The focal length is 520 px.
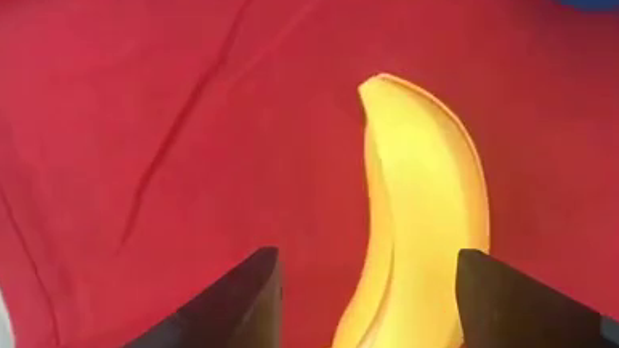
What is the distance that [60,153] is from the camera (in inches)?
6.78

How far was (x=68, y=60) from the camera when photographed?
0.173 metres

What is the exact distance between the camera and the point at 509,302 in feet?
0.259

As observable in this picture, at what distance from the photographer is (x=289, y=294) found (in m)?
0.165

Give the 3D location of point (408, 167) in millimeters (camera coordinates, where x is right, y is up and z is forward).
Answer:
(26, 2, 137)

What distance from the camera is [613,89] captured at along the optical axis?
0.520 feet

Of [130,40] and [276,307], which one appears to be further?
[130,40]

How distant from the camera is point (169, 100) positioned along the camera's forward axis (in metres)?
0.170

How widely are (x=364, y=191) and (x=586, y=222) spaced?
0.070 meters

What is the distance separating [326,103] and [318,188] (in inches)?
1.07

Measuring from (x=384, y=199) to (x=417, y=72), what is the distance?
4.7 centimetres

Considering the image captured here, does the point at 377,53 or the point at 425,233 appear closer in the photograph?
the point at 425,233

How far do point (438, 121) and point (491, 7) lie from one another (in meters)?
0.049

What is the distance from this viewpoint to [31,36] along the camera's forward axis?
17.4cm

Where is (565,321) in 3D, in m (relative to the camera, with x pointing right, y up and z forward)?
(0.035, -0.020, 0.069)

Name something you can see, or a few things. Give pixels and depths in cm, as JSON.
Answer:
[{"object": "yellow banana", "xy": [409, 241], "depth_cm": 13.6}]

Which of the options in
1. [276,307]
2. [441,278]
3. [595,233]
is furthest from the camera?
[595,233]

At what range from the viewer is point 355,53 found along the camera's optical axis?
165 millimetres
